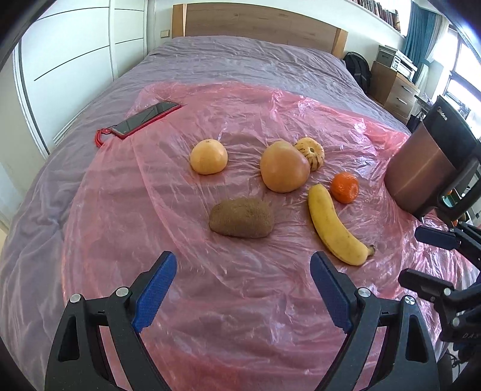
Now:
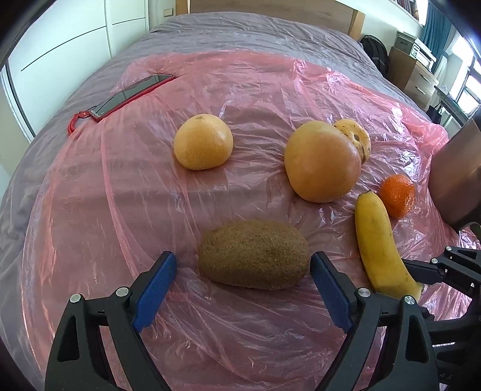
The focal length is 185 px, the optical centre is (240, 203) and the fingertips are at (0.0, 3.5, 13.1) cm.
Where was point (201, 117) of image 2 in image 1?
[208, 141]
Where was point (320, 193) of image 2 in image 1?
[281, 185]
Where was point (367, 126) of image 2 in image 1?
[326, 141]
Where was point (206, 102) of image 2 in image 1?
[208, 129]
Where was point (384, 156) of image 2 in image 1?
[339, 161]
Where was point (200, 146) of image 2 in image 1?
[208, 160]
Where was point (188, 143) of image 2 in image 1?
[200, 158]
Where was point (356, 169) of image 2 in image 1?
[306, 170]
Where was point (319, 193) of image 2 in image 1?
[280, 185]
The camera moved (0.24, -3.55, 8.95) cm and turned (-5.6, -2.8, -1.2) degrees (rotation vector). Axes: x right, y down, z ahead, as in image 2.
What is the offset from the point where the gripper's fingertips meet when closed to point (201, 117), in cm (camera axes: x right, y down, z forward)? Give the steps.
Same point in image 1: (208, 141)
Lens distortion: small
Corrected for the turn = (208, 141) rotated by (5.6, 2.8, 1.2) degrees = (218, 120)
Shift in x = 218 − 201 = 17 px
Pixels from centre = 218 − 240 = -22 px
Depth = (focal length × move right − pixels from centre × move ahead) ÷ shift = (185 × 0.24 − (-22) × 8.95) ÷ 17 = (44.4 − (-196.9)) ÷ 17 = 241.3 ÷ 17 = 14.2 cm
Right of the camera ≈ -3.4 cm
Down from the camera ≈ -7.2 cm
Offset = (right, down, depth) − fingertips = (-3.4, -7.2, 14.2) − (0.0, 3.5, 13.1) = (-3.4, -10.7, 1.1) cm
If I closed now, would that point be between the fingertips? no
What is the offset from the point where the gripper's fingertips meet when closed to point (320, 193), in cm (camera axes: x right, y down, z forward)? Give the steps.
Same point in image 1: (281, 185)
Lens distortion: too large to triangulate
Depth ≈ 13.3 cm
Right of the camera ≈ 6.1 cm
Down from the camera ≈ -0.8 cm
Offset = (right, down, depth) − fingertips = (6.1, -0.8, 13.3) − (0.0, 3.5, 13.1) = (6.1, -4.3, 0.2) cm
If I closed now, would that point be between the fingertips? no
